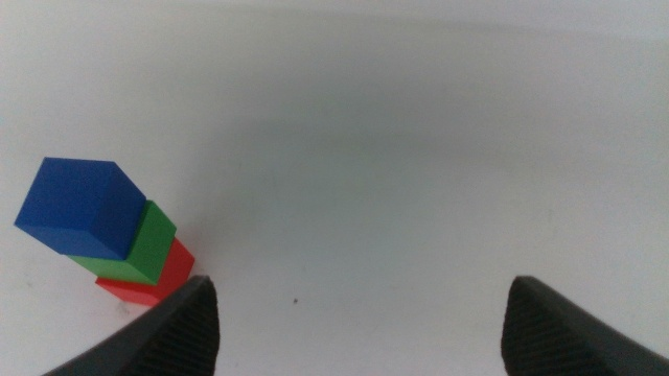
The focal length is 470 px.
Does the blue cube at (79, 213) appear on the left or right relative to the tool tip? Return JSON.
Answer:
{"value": "left"}
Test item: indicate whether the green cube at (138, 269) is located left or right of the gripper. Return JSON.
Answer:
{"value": "left"}
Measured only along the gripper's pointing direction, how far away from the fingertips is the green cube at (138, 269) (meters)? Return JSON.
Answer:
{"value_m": 0.199}
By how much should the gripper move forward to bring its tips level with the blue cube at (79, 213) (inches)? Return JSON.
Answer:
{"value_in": 6.7}
